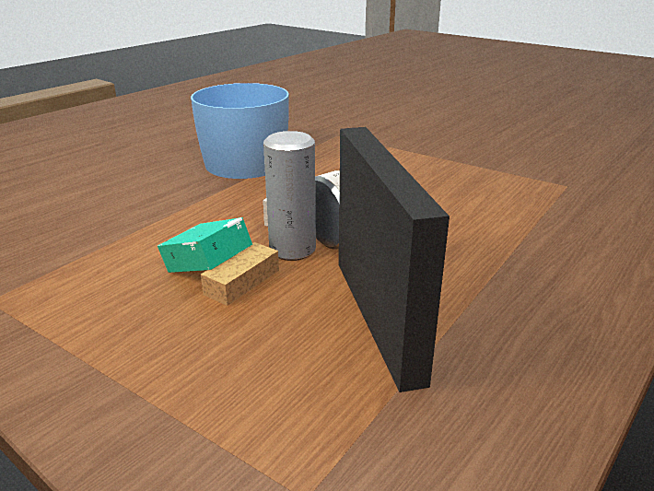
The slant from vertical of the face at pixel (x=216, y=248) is 22°.
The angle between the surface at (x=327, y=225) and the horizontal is 90°.
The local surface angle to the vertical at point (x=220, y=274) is 90°.
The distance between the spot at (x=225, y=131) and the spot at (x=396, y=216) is 45.1 cm.
